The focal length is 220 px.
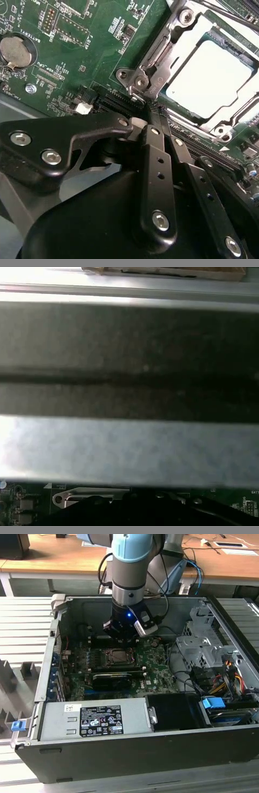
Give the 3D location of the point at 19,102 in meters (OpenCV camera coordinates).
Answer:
(-0.085, -0.021, 0.168)

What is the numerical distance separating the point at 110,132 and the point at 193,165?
4.6cm

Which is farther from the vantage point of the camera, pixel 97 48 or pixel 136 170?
pixel 97 48

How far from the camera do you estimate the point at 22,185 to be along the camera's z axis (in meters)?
0.07

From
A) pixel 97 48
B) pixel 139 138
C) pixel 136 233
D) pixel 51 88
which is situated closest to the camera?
pixel 136 233

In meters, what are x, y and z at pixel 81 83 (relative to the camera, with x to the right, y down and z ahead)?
(-0.034, -0.033, 0.153)

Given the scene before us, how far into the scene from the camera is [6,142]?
0.07m

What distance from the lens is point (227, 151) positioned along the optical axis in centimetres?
17.5

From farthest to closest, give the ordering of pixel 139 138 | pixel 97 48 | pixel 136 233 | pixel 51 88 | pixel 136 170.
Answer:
pixel 51 88 > pixel 97 48 > pixel 139 138 > pixel 136 170 > pixel 136 233

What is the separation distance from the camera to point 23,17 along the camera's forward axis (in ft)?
0.43

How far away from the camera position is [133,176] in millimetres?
86

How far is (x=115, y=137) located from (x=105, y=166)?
0.02 metres

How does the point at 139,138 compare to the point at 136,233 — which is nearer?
the point at 136,233

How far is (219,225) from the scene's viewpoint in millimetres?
69

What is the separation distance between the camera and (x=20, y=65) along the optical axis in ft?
0.47

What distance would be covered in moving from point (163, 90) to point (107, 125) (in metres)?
0.06

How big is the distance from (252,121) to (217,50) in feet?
0.22

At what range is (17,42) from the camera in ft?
0.44

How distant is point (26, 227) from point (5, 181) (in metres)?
0.02

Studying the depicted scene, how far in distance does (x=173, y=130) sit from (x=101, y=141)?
7.7 centimetres

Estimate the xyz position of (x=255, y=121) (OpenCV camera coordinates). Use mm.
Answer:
(94, -6, 154)

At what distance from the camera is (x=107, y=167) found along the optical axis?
113mm

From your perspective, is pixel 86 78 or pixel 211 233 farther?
pixel 86 78
